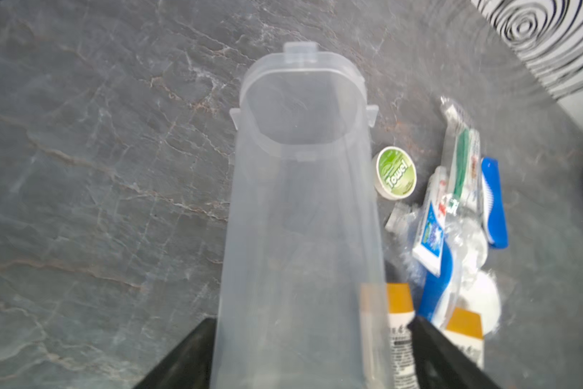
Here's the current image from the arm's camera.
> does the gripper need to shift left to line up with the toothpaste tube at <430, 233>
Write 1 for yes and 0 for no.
0
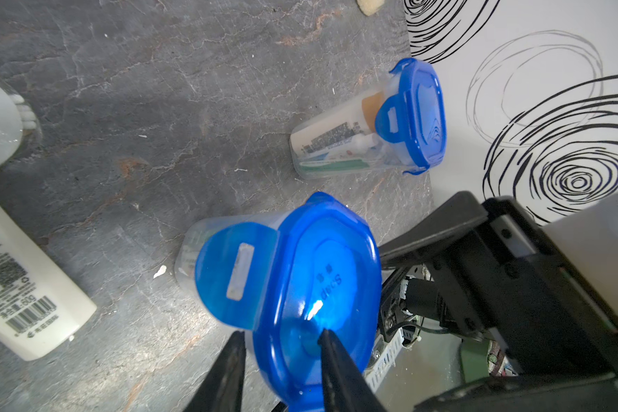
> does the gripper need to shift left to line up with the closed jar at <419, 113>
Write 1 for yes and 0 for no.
0
